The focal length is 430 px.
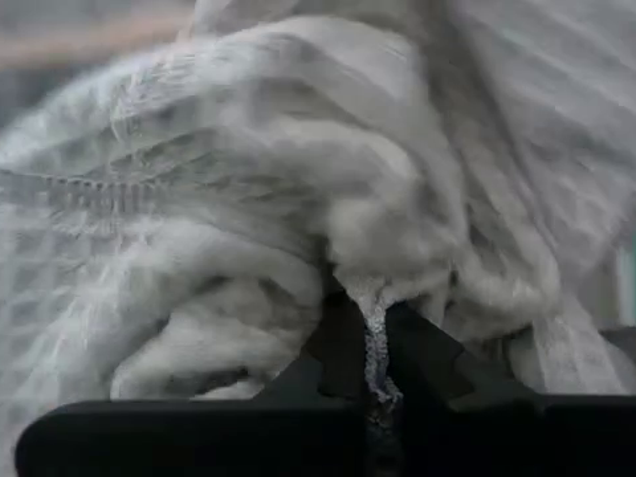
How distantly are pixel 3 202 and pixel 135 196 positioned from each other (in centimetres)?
4.6

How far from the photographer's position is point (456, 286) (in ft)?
0.335

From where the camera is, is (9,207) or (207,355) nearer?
(207,355)

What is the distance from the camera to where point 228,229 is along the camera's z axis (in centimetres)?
11.0

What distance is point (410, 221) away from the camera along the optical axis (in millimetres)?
98

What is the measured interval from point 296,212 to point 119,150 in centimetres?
5.4

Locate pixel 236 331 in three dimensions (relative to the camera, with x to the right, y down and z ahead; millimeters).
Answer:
(-20, 23, 105)

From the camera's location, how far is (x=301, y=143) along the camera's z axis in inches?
4.01

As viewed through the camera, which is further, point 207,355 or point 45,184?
point 45,184

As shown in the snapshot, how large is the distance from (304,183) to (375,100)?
0.026 m

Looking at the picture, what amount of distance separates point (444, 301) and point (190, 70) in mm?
86

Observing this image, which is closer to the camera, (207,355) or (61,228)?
(207,355)

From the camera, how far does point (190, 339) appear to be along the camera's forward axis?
10.4cm

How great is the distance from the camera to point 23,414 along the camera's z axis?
0.390ft

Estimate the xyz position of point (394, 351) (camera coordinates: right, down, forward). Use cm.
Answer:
(1.4, 2.1, 7.8)

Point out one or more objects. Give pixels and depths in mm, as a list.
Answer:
- white ribbed towel [372,317]: 90 mm

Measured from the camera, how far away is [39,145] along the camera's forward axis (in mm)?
130

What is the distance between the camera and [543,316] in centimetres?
10.6
